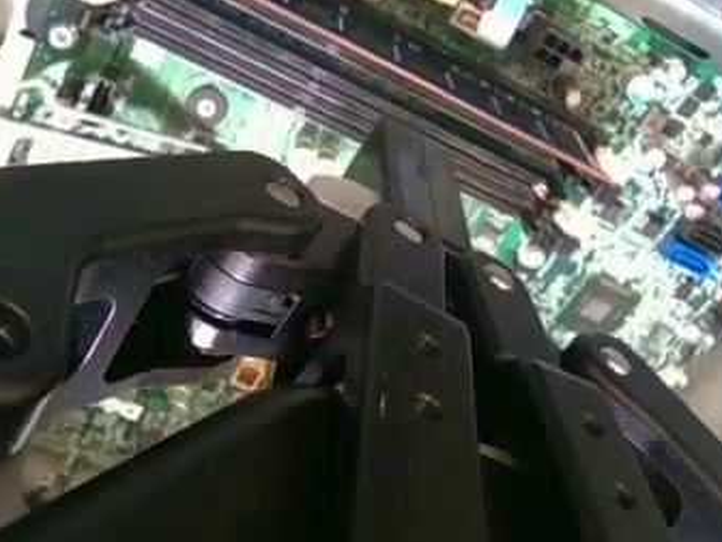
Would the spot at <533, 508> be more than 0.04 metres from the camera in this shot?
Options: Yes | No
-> Yes
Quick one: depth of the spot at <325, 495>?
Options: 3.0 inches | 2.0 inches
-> 3.0 inches
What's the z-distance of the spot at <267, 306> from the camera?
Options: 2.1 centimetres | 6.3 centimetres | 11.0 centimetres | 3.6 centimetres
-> 11.0 centimetres
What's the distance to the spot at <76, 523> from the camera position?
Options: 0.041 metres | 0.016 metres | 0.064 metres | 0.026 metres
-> 0.064 metres
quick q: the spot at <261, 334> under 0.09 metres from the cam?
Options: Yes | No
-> No
